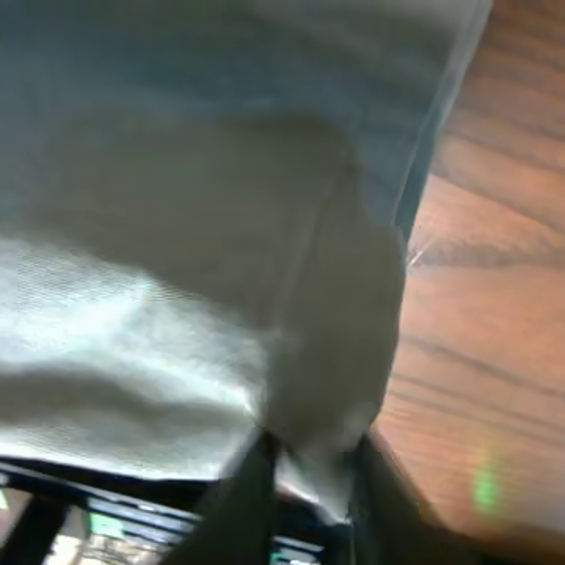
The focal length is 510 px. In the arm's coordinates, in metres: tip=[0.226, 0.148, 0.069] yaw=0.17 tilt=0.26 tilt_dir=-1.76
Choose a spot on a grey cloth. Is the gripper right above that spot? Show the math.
Grey cloth: pixel (118, 167)
Spot straight below the gripper: (312, 467)
Gap right in the image: about -0.061 m
Gap up in the image: about 0.024 m
Image right, in the arm's axes = (cos(yaw), sin(yaw)) = (cos(0.17), sin(0.17)) = (0.986, 0.169)
Image up, in the arm's axes = (-sin(yaw), cos(yaw)) = (-0.169, 0.986)
Move = gap right * image right + gap up * image up = -0.061 * (0.986, 0.169) + 0.024 * (-0.169, 0.986) = (-0.064, 0.013) m
Target = tip + move = (0.226, 0.148) + (-0.064, 0.013) = (0.162, 0.161) m
Distance to move = sqrt((-0.064)^2 + 0.013^2) = 0.065 m
Lined up (within 0.02 m)? 0.065 >= 0.02, so no
